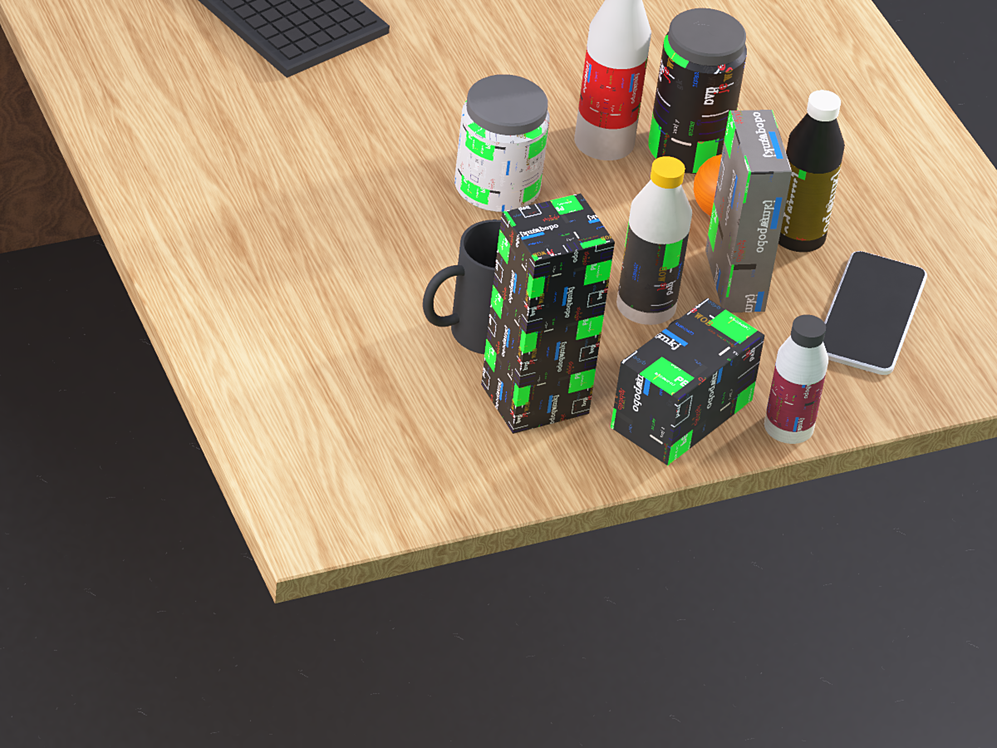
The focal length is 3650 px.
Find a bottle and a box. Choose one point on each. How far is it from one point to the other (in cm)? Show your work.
Bottle: pixel (812, 174), depth ≈ 344.3 cm
Box: pixel (547, 312), depth ≈ 320.0 cm
Offset across the image ≈ 28.7 cm
Depth offset = 344.3 − 320.0 = 24.3 cm
Total distance = √(offset across the image² + depth offset²) = √(28.7² + 24.3²) = 37.6 cm
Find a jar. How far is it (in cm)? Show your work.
Pixel: (697, 86)
Edge pixels: (657, 83), (738, 97)
Apparent size = √((738 − 657)² + (97 − 83)²) = 82 px
True size ≈ 7.9 cm
Depth = focal length × true size ÷ apparent size = 3650 × 7.9 ÷ 82 = 351.6 cm
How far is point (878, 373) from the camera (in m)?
3.393
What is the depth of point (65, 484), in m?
4.516
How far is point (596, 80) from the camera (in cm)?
352.3
